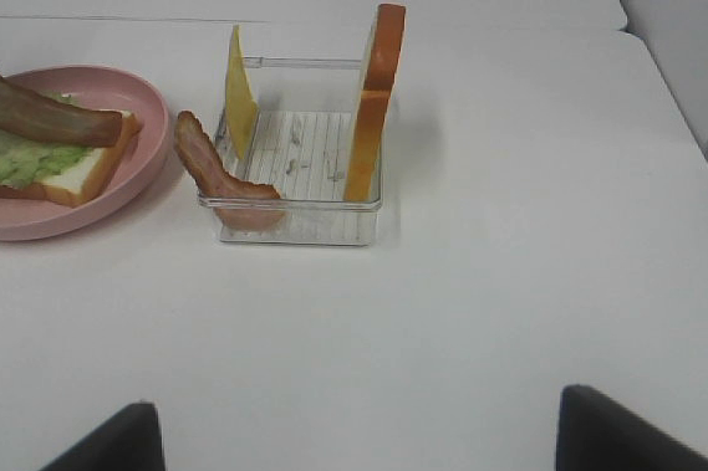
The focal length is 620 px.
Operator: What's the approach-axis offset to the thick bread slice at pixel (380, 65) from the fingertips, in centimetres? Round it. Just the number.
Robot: 34
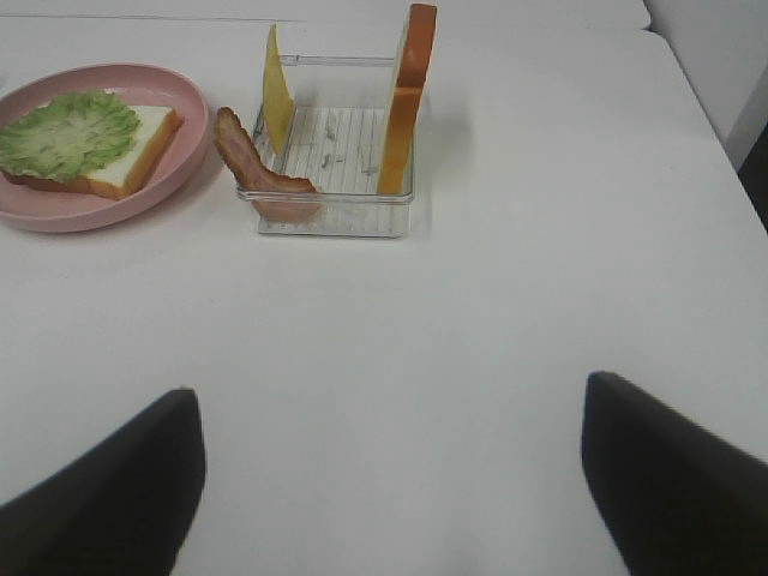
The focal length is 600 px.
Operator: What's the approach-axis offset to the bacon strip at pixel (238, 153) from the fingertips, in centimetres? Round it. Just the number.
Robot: 34
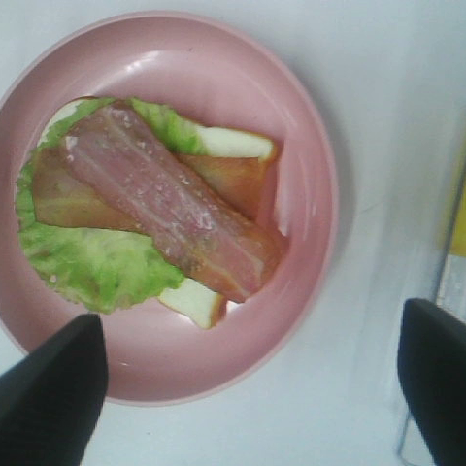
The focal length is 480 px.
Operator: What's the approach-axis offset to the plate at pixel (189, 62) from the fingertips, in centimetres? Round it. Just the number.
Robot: 19
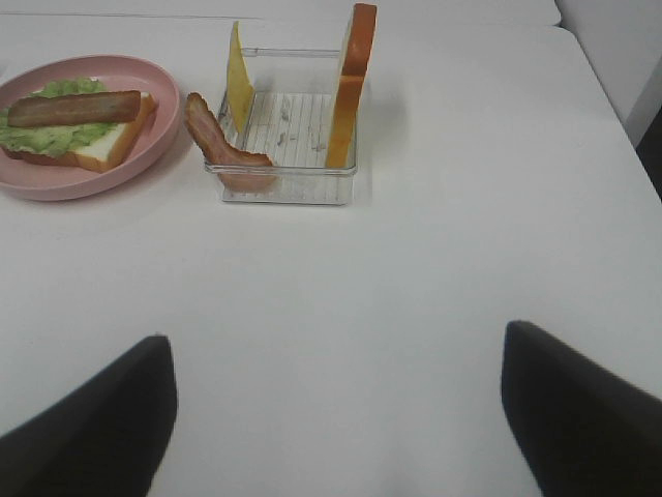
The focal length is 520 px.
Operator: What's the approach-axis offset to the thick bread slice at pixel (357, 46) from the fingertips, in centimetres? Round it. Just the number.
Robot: 35
